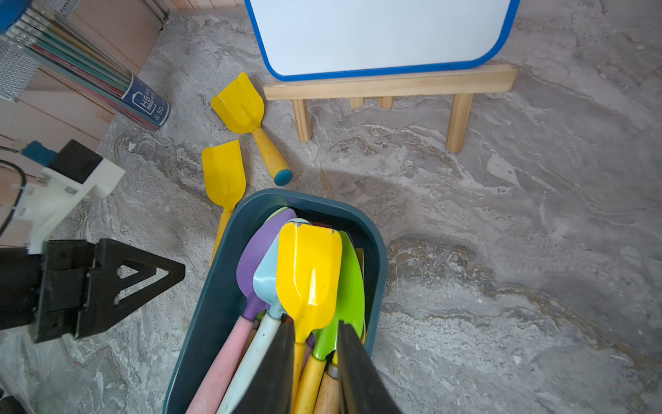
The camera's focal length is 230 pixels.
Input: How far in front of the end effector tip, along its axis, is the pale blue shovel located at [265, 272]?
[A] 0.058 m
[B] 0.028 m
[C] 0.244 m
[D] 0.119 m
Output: D
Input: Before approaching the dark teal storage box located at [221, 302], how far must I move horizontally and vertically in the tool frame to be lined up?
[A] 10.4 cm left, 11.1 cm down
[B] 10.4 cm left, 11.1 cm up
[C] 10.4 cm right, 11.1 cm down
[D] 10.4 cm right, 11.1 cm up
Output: A
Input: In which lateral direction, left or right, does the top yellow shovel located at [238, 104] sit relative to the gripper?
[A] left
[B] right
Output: A
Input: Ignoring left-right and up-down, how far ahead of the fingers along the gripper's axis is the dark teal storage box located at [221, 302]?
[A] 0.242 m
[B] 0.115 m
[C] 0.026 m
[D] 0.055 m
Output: B
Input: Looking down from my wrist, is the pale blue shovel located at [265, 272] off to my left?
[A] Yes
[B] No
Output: A
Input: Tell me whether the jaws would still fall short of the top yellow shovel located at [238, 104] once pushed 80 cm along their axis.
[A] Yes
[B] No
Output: B
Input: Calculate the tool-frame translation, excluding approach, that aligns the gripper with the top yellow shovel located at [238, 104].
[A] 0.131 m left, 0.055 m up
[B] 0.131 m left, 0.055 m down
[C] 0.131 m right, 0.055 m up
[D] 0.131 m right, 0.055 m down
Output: A
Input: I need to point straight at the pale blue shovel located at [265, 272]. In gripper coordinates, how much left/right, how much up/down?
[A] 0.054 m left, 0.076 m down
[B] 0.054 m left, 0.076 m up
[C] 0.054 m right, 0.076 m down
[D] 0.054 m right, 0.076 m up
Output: A
